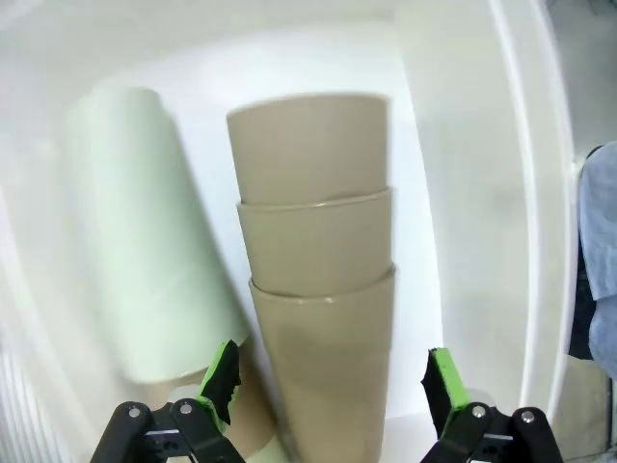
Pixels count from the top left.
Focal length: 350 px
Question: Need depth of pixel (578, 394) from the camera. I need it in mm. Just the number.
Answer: 1128

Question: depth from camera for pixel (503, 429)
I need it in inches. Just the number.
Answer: 3.0

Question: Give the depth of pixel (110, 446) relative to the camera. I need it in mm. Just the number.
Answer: 70

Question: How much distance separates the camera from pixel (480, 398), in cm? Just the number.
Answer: 8.9

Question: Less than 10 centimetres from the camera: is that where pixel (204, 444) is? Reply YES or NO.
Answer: YES

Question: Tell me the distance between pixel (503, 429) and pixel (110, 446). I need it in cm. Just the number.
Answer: 10.7

